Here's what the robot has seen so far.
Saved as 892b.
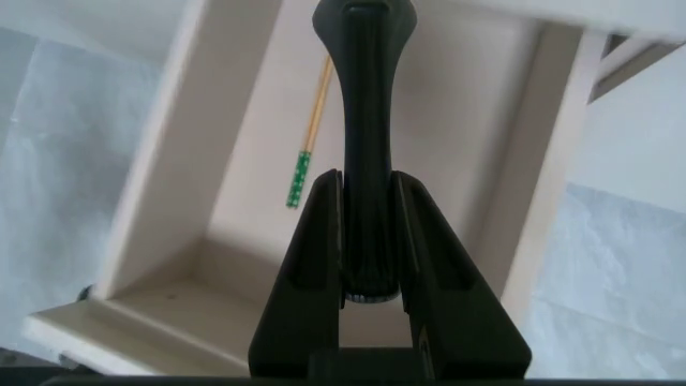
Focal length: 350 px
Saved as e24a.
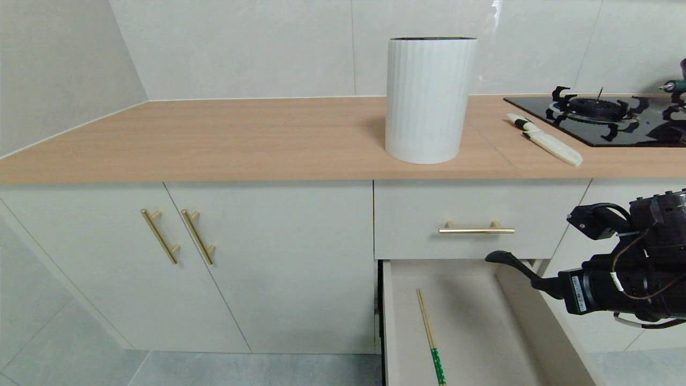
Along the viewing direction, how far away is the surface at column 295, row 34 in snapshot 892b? 0.460 m
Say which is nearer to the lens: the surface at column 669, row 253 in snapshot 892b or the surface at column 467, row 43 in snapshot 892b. the surface at column 467, row 43 in snapshot 892b
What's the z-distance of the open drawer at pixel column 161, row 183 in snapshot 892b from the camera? 0.352 m
